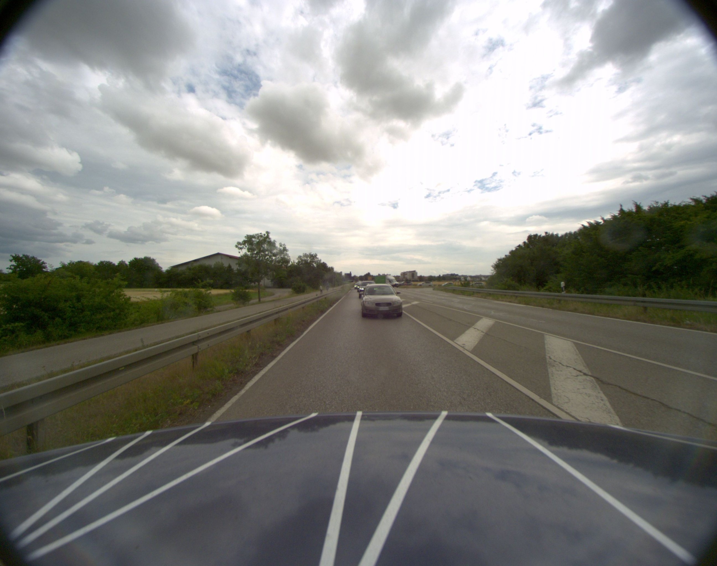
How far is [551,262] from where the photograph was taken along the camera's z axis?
2918 centimetres

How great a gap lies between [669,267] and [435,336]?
56.2ft

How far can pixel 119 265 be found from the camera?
6217 cm

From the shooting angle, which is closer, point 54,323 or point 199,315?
point 54,323

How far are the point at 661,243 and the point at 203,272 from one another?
230ft

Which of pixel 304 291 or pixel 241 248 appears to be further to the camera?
pixel 304 291

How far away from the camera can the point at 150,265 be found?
192 feet

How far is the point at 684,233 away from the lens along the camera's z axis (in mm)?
14357

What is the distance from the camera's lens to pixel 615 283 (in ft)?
53.2

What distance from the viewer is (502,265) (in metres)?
29.9

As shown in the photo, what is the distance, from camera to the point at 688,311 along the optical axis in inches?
295

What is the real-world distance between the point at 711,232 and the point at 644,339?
14639 mm

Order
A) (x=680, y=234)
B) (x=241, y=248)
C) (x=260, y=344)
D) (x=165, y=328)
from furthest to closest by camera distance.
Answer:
(x=241, y=248), (x=680, y=234), (x=165, y=328), (x=260, y=344)

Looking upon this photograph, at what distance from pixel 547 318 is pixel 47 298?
17351 millimetres

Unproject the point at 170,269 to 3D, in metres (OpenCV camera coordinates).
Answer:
(-45.09, -3.85, 59.87)

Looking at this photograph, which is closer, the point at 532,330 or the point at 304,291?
the point at 532,330

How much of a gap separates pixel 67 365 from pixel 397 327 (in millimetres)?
8582

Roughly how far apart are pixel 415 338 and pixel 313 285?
48740mm

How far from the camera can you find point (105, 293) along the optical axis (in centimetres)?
969

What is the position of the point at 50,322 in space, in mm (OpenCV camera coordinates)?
(-10015, 1196, 8155)

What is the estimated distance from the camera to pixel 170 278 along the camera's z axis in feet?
193

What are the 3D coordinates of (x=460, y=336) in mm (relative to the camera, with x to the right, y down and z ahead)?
(2940, 1482, 7372)

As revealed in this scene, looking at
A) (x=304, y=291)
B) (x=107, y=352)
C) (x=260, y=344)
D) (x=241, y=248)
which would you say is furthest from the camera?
(x=304, y=291)
